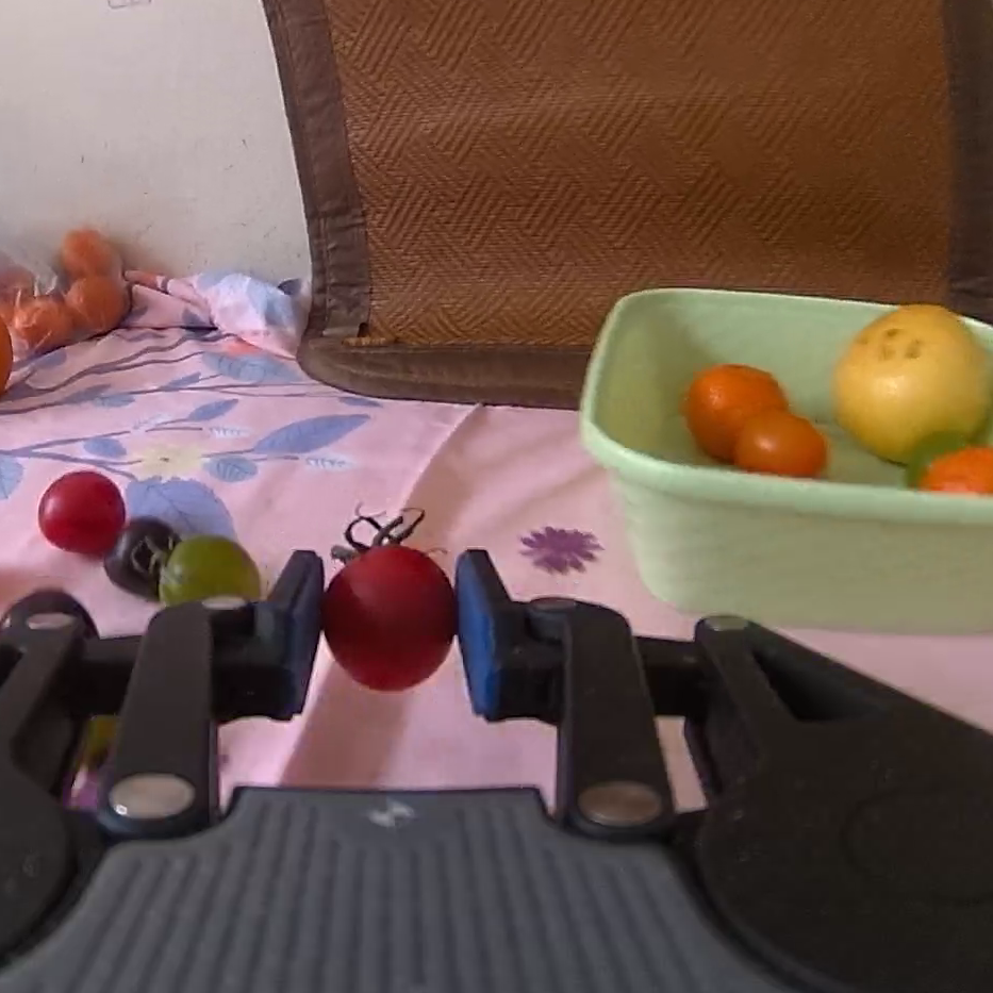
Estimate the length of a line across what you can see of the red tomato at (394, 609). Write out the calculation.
Physical size ≈ 2.5 cm
Edge pixels: (350, 676), (430, 557)
Size in the image = √((430 − 350)² + (676 − 557)²) = 143 px
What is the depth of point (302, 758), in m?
0.16
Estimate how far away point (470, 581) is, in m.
0.12
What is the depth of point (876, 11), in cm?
29.6
